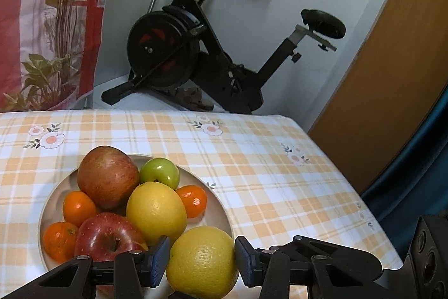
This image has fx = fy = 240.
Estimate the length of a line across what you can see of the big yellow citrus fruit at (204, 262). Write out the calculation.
Real size ≈ 4.8 cm
Endpoints: (193, 296), (216, 227)
Size in the image = sqrt((216 - 193)^2 + (296 - 227)^2) = 73 px
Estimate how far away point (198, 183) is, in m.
0.282
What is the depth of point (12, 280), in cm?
16.0
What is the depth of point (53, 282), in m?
0.074
